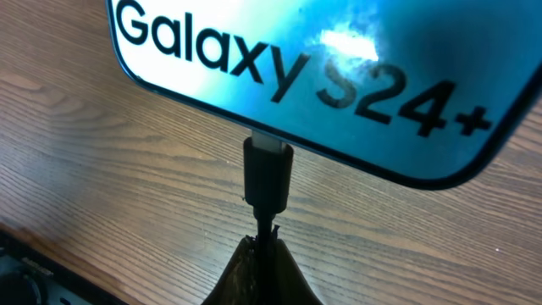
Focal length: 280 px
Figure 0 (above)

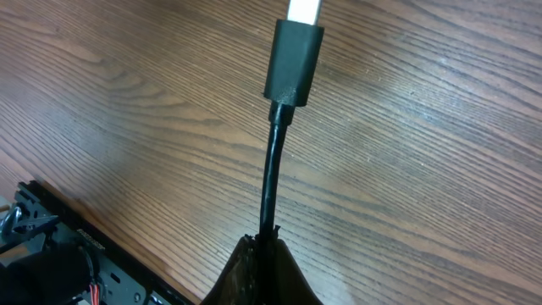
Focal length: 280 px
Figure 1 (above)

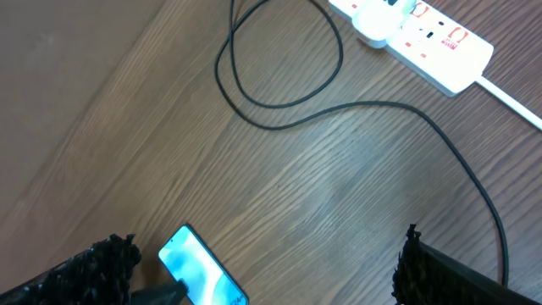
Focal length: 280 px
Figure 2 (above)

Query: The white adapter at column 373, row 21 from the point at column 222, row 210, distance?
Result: 0.334 m
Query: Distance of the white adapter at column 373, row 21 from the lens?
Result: 0.322 m
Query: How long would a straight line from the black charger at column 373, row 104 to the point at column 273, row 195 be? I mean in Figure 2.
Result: 0.187 m
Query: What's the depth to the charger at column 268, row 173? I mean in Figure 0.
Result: 0.079 m
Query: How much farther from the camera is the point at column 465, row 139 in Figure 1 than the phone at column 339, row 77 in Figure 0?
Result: 0.175 m
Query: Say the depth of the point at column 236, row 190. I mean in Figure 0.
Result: 0.291 m
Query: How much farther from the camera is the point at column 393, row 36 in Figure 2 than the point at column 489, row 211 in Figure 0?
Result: 0.091 m
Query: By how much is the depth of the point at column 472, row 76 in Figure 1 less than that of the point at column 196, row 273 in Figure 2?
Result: 0.222 m
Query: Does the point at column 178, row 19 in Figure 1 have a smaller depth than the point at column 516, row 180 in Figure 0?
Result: no
